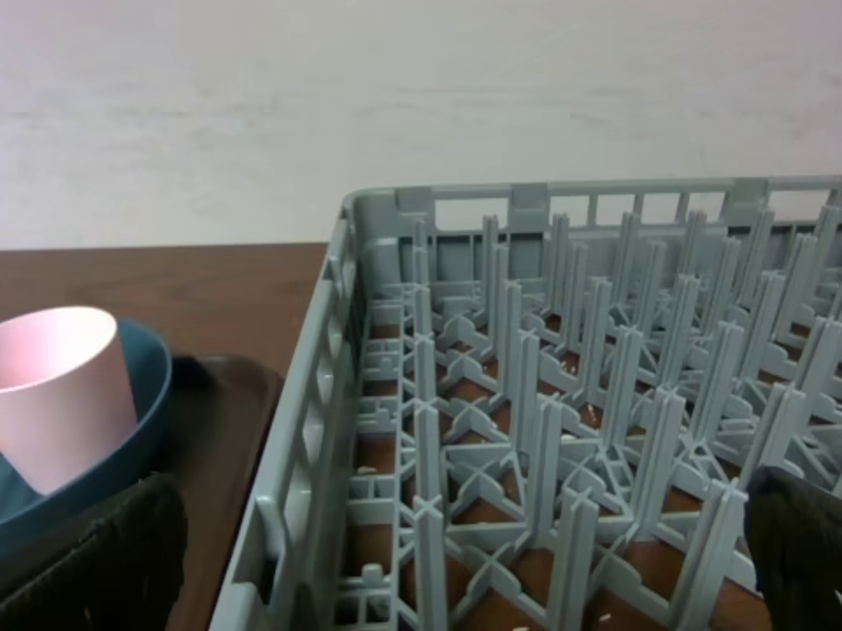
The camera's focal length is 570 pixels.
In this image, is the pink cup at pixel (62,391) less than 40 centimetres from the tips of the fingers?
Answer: Yes
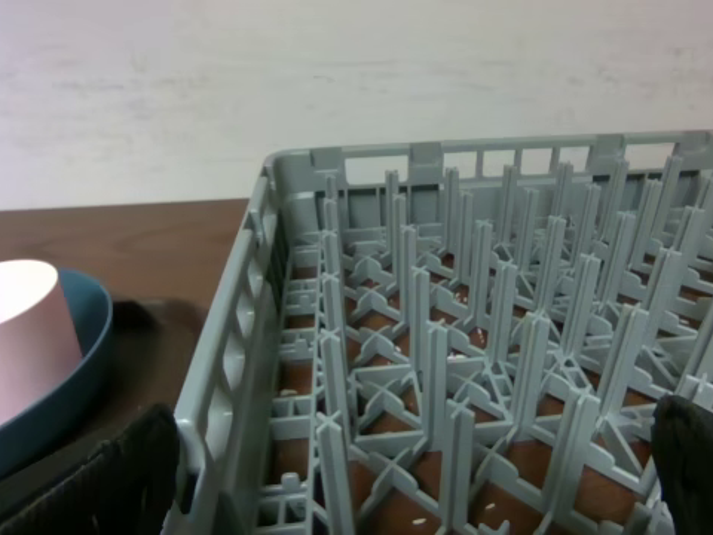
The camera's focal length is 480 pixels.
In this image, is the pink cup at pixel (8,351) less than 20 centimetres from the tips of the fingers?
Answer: No
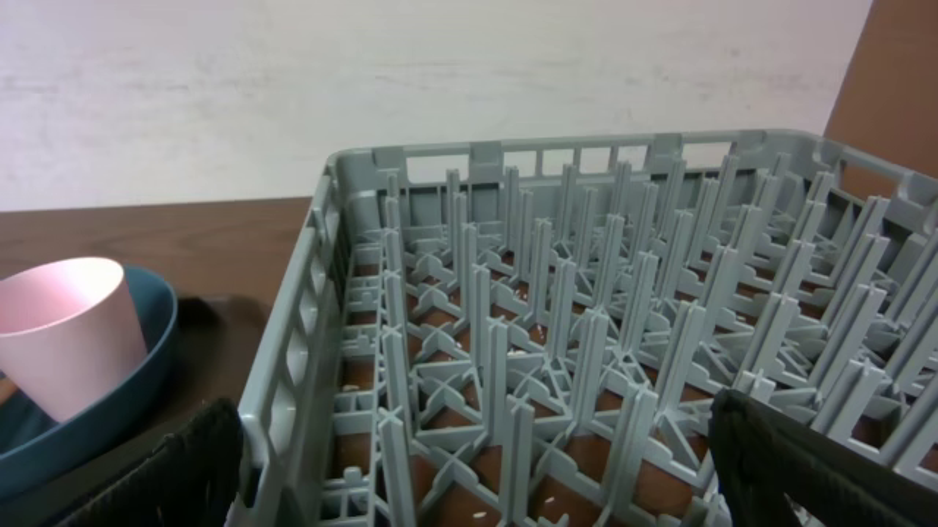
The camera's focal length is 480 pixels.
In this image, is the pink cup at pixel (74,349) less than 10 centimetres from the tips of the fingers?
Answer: No
